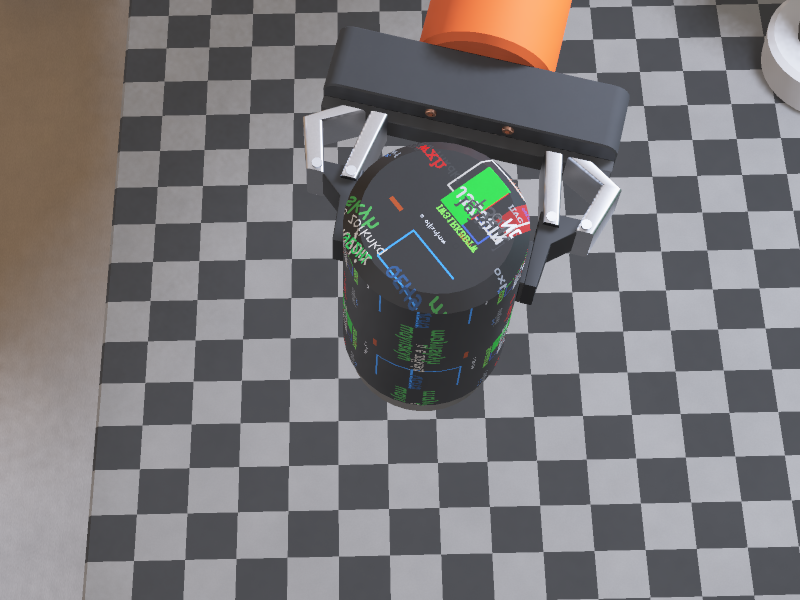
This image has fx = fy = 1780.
How far is the point at (414, 420) from me, looking through this camera in cm? Reply in plain English. Maybe 111 cm.
How far does the camera sit from the point at (414, 13) in cm? Reply in plain English. Around 128 cm.
Measure the straight-line distance from the point at (414, 420) to the point at (9, 275). In cm, please. Reply in plain English. Close to 117 cm.
How far away does the point at (9, 275) sit from the point where this was shot in cm? Reply in plain English. Approximately 216 cm.
the depth at the jar at (431, 272) in cm? Reply in plain English. 68 cm from the camera.
Relative to the camera, is the point at (498, 2) nearer than the point at (76, 183)? Yes
Could you check if the point at (291, 248) is closer to the camera than 80 cm? No
What's the camera's distance to the point at (514, 74) in cm? Reply in plain English. 77 cm from the camera.
